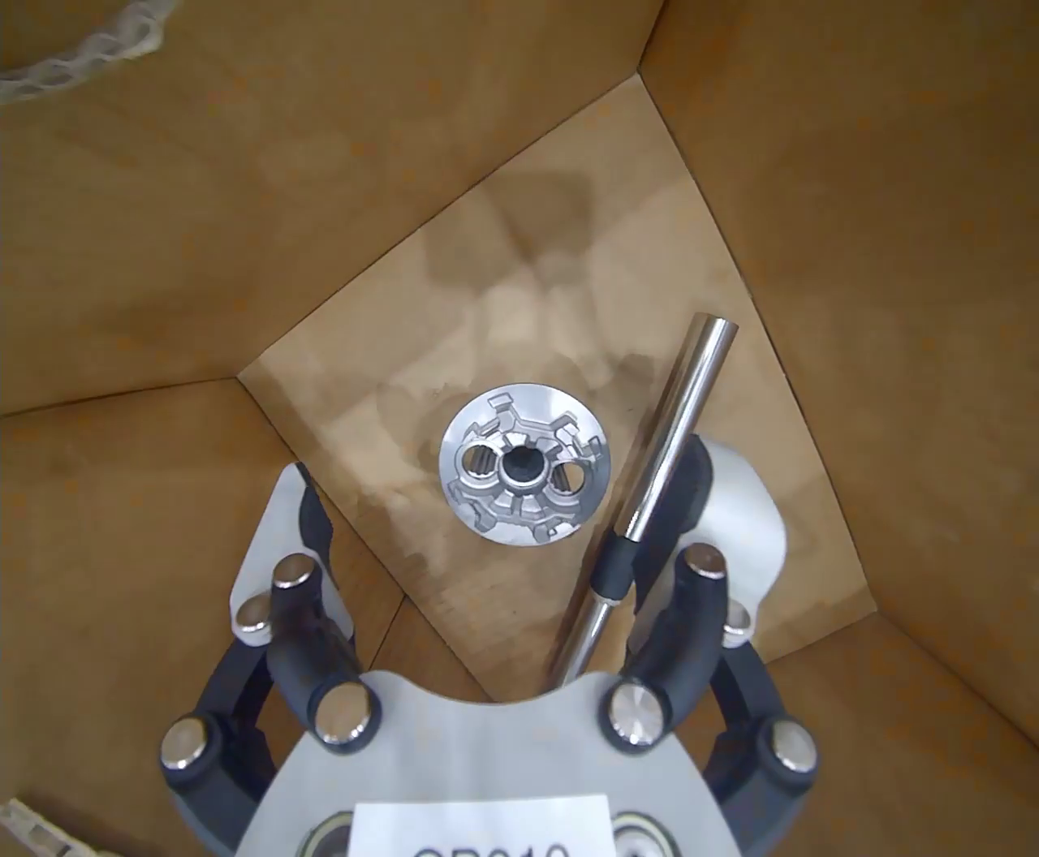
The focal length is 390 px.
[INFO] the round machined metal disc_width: 0.059 meters
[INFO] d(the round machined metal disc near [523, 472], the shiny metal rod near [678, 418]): 0.082 meters
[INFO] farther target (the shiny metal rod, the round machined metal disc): the shiny metal rod
